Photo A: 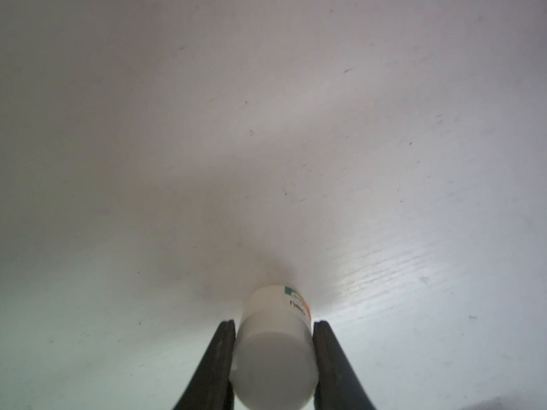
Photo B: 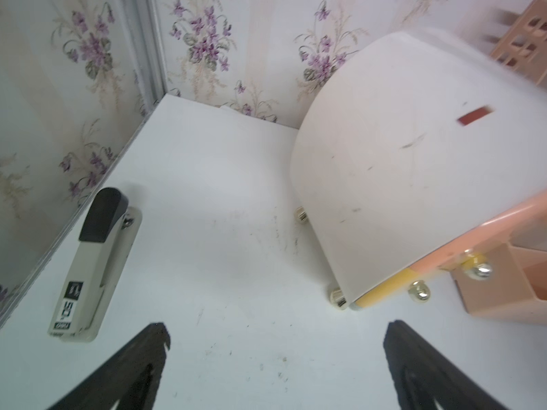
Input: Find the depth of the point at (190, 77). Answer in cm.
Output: 48.1cm.
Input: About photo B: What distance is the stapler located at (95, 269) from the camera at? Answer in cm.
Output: 24.2cm.
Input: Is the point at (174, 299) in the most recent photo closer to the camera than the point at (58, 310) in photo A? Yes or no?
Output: No.
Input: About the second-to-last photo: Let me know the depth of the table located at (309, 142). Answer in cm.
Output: 10.1cm.
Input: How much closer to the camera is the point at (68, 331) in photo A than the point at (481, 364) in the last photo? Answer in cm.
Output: 17.1cm.
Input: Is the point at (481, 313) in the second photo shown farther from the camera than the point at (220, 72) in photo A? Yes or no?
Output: Yes.
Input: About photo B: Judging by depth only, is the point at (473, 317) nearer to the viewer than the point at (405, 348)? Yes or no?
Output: No.
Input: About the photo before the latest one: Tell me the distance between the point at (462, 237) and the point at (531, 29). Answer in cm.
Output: 8.2cm.
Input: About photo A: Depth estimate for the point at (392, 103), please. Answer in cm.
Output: 9.6cm.
